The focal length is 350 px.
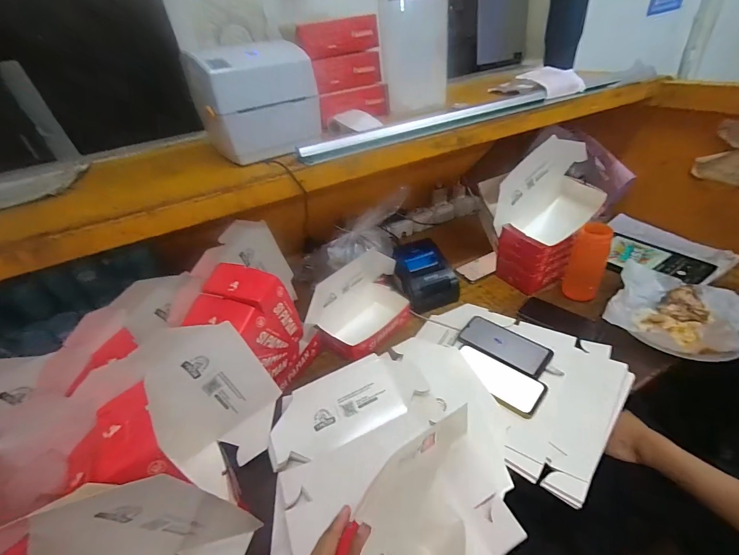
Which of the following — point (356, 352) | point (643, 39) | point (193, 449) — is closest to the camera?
point (193, 449)

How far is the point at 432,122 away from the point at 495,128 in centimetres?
13.6

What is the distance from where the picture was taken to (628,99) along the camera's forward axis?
0.829 meters

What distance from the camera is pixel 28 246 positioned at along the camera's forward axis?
0.452 meters

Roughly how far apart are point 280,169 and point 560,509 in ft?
3.525

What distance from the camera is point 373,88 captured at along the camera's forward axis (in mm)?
780

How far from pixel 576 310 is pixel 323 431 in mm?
606

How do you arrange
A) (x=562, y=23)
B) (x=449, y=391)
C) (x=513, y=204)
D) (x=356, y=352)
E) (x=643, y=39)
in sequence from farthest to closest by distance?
(x=643, y=39) > (x=562, y=23) > (x=513, y=204) > (x=356, y=352) > (x=449, y=391)

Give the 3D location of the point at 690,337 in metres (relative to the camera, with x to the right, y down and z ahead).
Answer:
(0.598, 0.112, 0.648)

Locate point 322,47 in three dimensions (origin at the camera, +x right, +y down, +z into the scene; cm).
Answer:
(-9.8, -47.9, 72.4)

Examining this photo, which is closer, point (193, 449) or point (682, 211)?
point (193, 449)

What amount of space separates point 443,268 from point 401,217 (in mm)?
303

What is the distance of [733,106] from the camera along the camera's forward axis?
0.735m

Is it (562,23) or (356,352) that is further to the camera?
(562,23)

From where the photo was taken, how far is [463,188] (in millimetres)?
1180

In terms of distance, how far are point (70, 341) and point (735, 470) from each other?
3.979 ft

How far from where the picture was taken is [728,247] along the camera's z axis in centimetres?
83.1

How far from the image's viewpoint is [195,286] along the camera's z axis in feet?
1.871

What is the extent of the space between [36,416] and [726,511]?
2.993 ft

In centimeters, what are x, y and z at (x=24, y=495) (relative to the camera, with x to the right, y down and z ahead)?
(-39.6, 25.0, 39.9)

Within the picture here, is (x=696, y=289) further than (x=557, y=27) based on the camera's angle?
No

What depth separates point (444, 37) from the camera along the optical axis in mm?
760

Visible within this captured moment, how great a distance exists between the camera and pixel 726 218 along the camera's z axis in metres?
0.822
